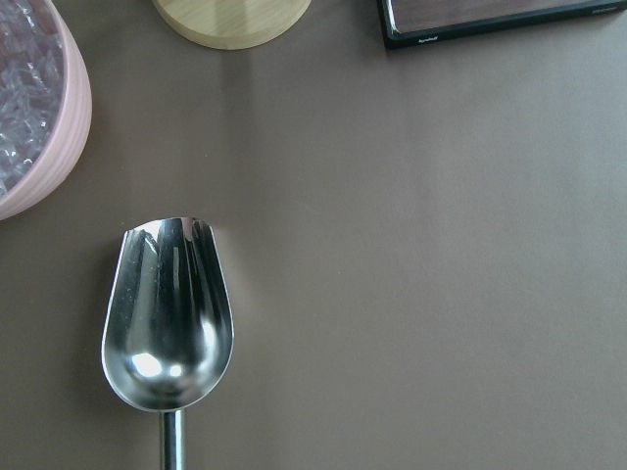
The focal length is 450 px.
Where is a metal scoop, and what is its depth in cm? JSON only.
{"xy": [168, 325], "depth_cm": 34.4}
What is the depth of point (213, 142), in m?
0.379
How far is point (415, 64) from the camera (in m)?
0.379
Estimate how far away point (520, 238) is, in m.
0.366
